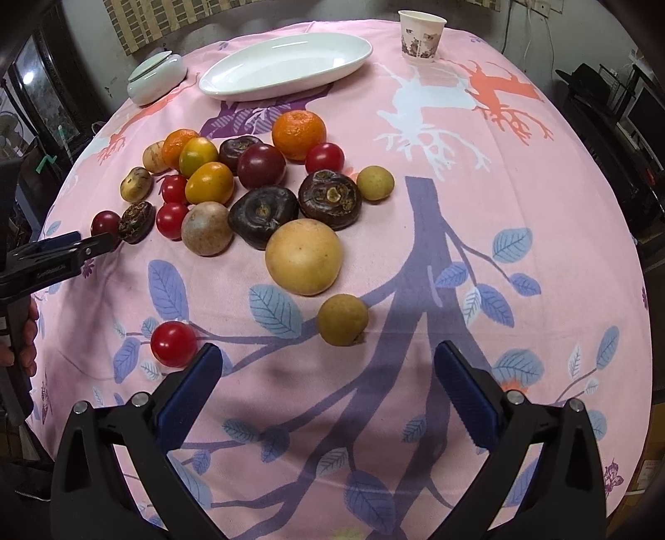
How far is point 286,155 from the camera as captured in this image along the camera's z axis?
0.643 feet

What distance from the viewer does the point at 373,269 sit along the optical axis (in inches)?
6.40

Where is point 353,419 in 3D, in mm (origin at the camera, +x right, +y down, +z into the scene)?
(13, 83, 127)

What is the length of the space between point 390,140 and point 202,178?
16.4 cm

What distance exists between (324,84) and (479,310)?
0.304 m

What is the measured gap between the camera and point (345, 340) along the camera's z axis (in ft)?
0.438

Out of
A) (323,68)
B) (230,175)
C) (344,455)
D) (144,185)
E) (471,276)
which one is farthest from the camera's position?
(323,68)

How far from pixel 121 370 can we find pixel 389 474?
20.7cm

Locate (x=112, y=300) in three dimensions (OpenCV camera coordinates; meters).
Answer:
(-0.203, 0.026, 0.173)

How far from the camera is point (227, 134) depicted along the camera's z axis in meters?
0.237

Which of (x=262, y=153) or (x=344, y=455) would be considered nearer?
(x=344, y=455)

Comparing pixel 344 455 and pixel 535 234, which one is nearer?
pixel 344 455

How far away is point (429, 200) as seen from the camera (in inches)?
7.02

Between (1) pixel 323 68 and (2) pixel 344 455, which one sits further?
(1) pixel 323 68

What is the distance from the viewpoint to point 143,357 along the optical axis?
0.472 feet

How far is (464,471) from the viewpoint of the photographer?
0.340ft

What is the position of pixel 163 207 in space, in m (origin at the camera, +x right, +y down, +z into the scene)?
(-0.137, -0.053, 0.174)

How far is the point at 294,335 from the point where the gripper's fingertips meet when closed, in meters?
0.031

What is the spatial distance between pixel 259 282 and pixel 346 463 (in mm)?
128

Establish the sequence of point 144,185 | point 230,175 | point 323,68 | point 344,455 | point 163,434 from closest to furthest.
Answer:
point 163,434 → point 344,455 → point 230,175 → point 144,185 → point 323,68

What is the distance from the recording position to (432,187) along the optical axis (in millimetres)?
182

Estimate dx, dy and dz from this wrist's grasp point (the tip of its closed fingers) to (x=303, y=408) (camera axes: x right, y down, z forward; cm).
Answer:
(-1.6, 4.2, 0.3)

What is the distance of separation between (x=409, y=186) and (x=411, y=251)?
2.24 inches

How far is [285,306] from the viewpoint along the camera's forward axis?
0.158 metres

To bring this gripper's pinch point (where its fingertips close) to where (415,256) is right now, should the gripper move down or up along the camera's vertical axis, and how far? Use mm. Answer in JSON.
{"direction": "up", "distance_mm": 47}

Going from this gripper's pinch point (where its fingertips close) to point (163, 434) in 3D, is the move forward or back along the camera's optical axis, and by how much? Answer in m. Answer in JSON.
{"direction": "back", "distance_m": 0.077}

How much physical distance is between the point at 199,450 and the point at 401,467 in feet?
0.417
